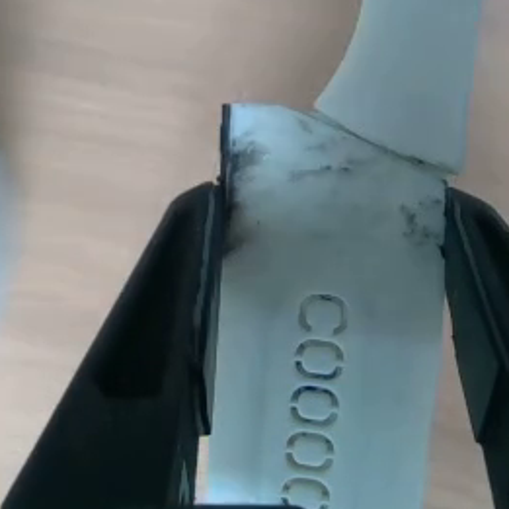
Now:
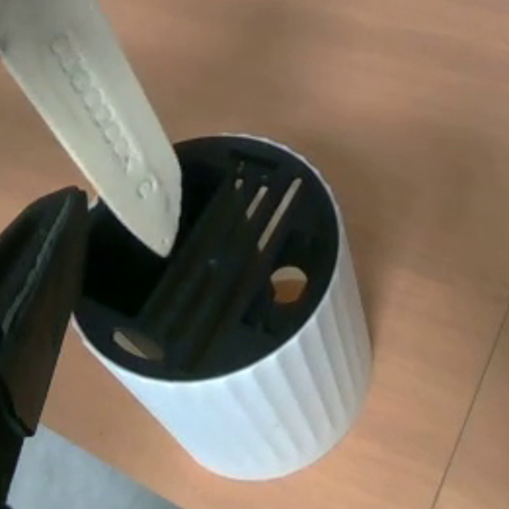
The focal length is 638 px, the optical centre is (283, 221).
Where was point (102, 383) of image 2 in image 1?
out of view
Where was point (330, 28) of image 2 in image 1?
out of view
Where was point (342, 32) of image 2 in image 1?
out of view
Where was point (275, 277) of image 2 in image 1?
out of view
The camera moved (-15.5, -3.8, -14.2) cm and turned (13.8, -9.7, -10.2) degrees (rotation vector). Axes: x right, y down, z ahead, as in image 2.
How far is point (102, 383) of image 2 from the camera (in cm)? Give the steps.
In image 1: out of view, so can't triangulate
Estimated depth ≈ 52.3 cm
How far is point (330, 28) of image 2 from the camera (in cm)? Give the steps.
In image 1: out of view, so can't triangulate
Estimated depth ≈ 71.7 cm
